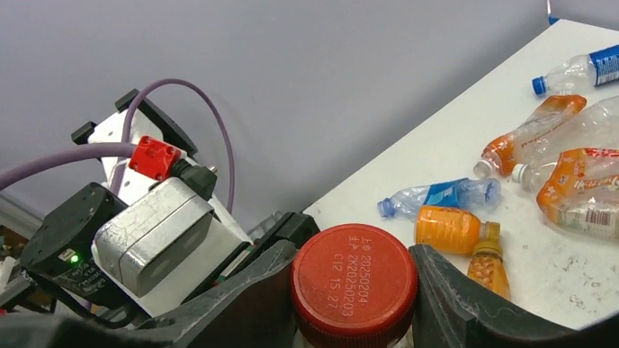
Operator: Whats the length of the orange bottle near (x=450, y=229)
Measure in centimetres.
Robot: I make the orange bottle near (x=450, y=229) about 10.9 cm.
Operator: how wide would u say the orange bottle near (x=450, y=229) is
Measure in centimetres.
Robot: 6.2 cm
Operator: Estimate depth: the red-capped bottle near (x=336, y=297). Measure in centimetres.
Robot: It's roughly 11.1 cm from the lens.
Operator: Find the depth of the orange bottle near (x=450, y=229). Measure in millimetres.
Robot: 548 mm or so.
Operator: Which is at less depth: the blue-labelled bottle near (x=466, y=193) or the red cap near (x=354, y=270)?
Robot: I'd say the red cap.
